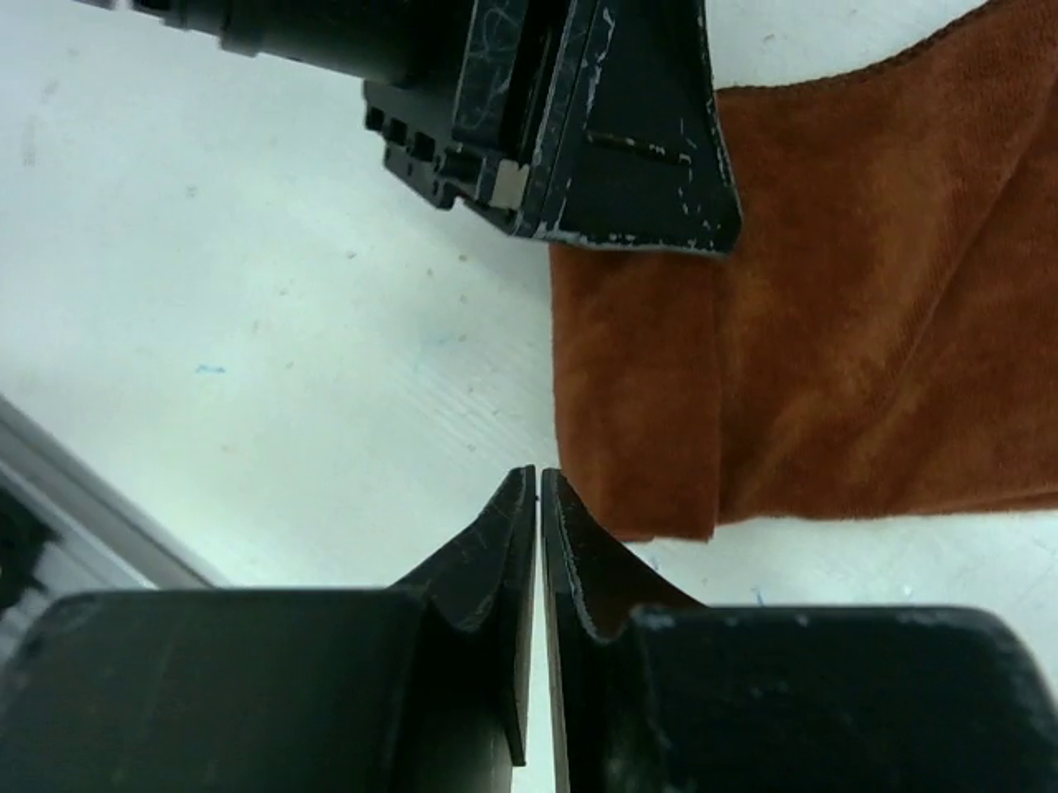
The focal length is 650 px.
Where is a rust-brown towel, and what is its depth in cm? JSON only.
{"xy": [857, 367], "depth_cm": 21.2}
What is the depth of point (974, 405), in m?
0.207
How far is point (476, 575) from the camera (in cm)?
8.5
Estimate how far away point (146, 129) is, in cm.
29.3
